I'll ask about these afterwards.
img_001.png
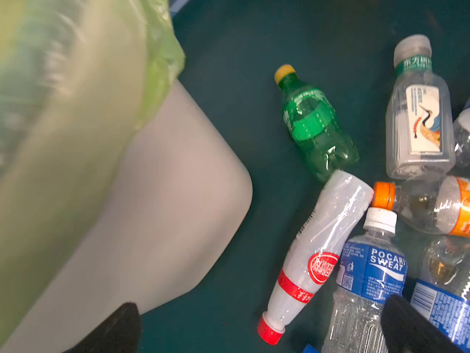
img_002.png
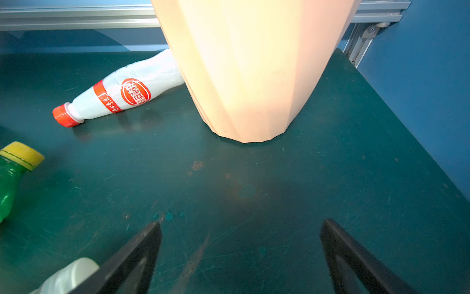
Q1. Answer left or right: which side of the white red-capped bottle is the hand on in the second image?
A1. Right

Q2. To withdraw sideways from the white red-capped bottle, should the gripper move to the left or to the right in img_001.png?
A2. Left

